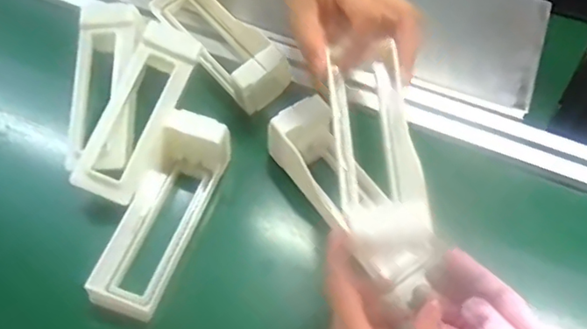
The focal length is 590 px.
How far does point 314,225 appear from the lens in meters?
0.50

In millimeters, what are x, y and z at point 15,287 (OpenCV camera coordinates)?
(-218, 97, 461)

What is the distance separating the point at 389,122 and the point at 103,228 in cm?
25.6

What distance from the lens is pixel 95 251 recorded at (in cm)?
48.6

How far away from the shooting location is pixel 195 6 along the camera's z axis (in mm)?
596

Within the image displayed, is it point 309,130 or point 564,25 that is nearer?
point 309,130

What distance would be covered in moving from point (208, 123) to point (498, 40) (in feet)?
1.09

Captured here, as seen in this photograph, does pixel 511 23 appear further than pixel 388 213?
Yes

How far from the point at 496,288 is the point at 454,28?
0.32m

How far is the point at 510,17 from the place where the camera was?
0.64 m

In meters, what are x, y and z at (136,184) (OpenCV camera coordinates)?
(-0.127, 0.016, 0.475)

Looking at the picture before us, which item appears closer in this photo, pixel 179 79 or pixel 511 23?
pixel 179 79

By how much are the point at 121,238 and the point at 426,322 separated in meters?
0.24

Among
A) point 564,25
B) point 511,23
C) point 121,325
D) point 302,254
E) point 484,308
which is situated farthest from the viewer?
point 564,25

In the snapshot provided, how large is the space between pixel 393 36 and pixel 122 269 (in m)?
0.27

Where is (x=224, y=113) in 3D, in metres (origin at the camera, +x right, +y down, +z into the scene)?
(-0.063, -0.047, 0.535)

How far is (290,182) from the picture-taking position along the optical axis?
0.52 metres

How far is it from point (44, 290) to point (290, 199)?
21.1 cm

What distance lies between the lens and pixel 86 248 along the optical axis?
1.594ft

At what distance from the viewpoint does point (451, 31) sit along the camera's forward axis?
62.0cm

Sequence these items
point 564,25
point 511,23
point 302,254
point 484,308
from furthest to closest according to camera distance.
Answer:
point 564,25 > point 511,23 > point 302,254 > point 484,308

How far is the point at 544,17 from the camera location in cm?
63.9

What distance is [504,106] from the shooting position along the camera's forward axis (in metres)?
0.56
